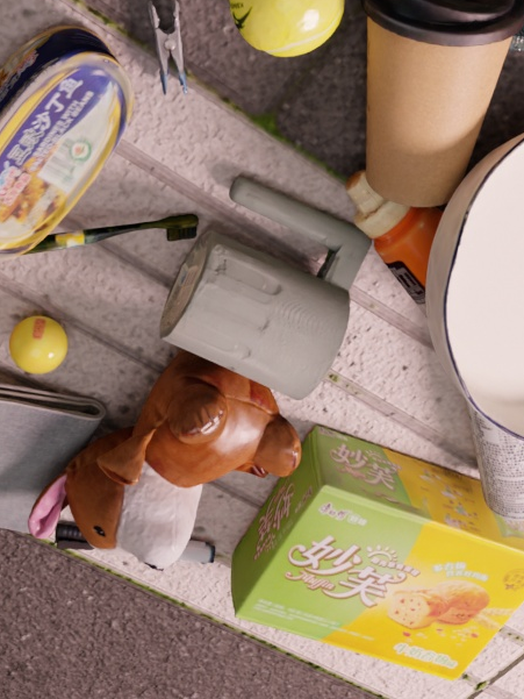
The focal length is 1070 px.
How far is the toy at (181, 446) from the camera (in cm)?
76.6
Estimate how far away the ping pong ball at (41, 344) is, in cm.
74.1
